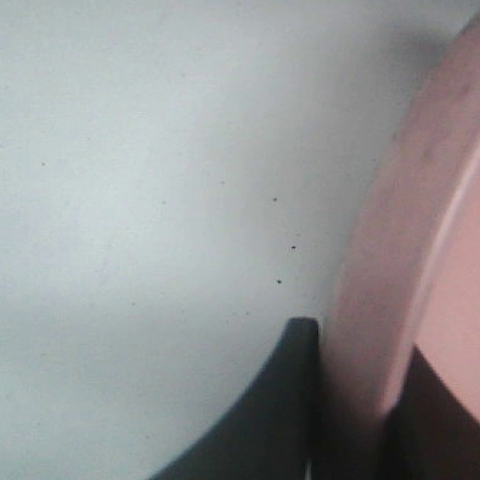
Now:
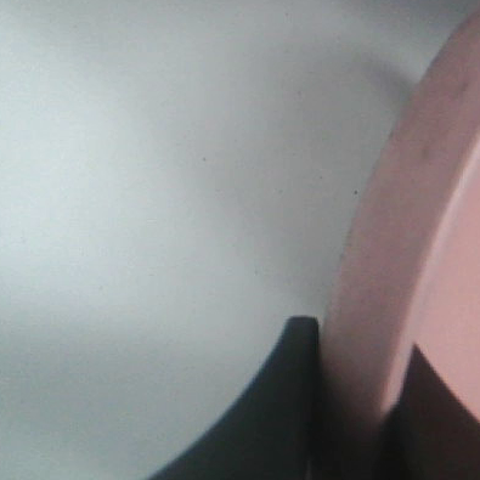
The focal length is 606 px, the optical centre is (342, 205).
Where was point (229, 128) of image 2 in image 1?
[57, 155]
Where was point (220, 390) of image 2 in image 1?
[72, 475]
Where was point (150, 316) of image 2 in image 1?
out of view
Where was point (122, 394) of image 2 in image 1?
out of view
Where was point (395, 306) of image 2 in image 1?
moved
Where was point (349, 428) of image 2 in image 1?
on the gripper
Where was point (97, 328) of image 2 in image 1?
out of view
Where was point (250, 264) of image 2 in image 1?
[104, 323]
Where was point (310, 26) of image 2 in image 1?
[175, 23]
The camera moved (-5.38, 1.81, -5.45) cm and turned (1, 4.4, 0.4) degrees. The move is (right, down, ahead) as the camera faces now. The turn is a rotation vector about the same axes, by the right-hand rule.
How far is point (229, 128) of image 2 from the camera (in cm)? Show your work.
Match in image 1: (57, 155)
Lens distortion: small
Corrected for the turn = (57, 155) rotated by (-1, -4.4, -0.4) degrees = (-2, 166)
Disparity in x = -2 - 229 = -231 px
Pixels from centre = -2 - 342 = -344 px
Depth = (focal length * move right - pixels from centre * move ahead) / disparity = (606 * (-5.38) - (-344) * (-5.45)) / (-231) = (-3260.28 - 1874.8) / (-231) = -5135.08 / (-231) = 22.2 cm
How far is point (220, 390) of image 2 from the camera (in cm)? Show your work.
Match in image 1: (72, 475)
Lens distortion: small
Corrected for the turn = (72, 475) rotated by (-1, -4.4, -0.4) degrees = (14, 501)
Disparity in x = 14 - 220 = -206 px
Pixels from centre = 14 - 342 = -328 px
Depth = (focal length * move right - pixels from centre * move ahead) / disparity = (606 * (-5.38) - (-328) * (-5.45)) / (-206) = (-3260.28 - 1787.6) / (-206) = -5047.88 / (-206) = 24.5 cm
